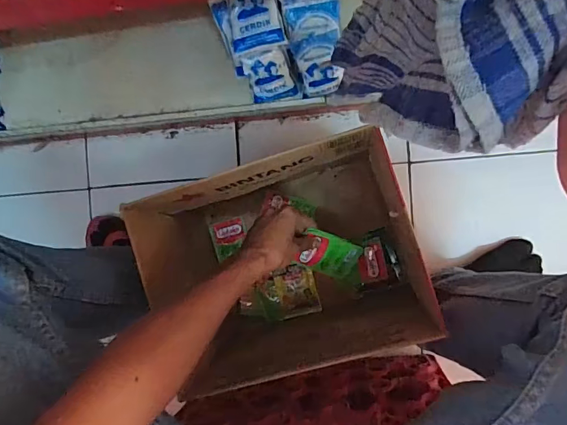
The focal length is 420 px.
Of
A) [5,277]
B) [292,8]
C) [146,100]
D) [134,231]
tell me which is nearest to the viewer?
[5,277]

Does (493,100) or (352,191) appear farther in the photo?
(352,191)

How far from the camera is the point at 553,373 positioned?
271mm

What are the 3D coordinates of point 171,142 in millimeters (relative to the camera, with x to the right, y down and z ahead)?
(-212, -133, 796)

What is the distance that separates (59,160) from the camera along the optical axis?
818 millimetres

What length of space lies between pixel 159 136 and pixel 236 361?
446 millimetres

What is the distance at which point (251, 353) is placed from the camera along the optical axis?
0.599 meters

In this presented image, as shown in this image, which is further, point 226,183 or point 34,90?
point 34,90

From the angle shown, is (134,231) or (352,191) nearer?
(134,231)

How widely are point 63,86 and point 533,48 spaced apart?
2.545ft

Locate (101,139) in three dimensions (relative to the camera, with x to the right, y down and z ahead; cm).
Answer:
(-34.9, -14.1, 80.7)

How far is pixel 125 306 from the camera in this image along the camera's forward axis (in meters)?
0.489

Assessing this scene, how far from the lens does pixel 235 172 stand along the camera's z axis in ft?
1.710

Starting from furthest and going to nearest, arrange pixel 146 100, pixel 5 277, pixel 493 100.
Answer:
pixel 146 100
pixel 5 277
pixel 493 100

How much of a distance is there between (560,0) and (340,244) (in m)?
0.466

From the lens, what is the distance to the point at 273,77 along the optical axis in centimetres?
64.5

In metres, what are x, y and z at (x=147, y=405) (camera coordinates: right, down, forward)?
(-0.104, 0.148, 0.321)

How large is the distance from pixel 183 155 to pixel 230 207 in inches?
5.46

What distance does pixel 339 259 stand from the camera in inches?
24.24

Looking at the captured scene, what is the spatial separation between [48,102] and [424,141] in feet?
2.429

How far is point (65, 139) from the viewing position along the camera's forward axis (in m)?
0.806

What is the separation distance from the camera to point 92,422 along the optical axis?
27.9 centimetres

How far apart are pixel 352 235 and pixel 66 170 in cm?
56.7
